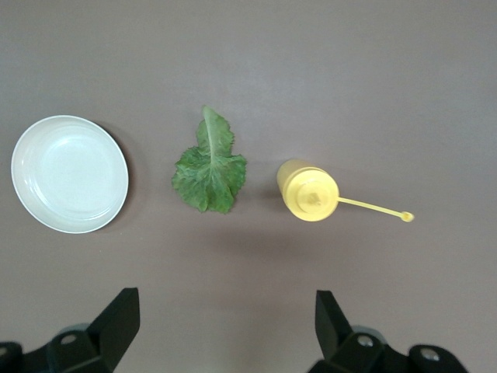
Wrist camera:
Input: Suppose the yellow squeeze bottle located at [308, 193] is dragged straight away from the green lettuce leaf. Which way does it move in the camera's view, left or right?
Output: Right.
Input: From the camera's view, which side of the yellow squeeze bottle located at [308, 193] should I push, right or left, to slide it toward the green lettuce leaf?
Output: Right.
